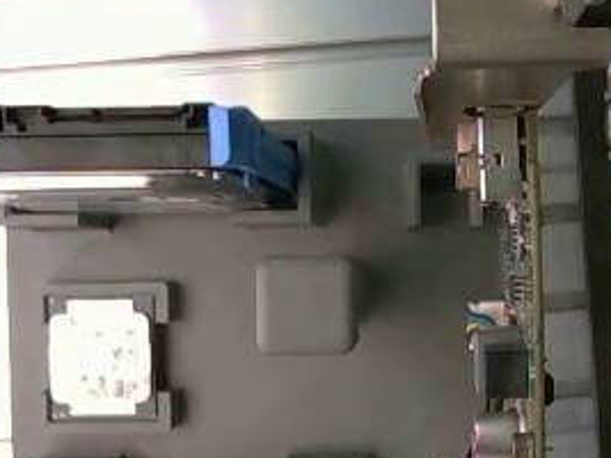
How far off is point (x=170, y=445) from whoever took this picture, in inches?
16.2 in.
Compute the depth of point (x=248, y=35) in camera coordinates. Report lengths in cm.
41.9 cm.
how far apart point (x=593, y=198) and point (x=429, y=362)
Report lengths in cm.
10.3 cm.
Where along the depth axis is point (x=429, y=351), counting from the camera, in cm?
39.8 cm.
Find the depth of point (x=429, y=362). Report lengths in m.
0.398 m.
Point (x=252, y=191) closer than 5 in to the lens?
No.
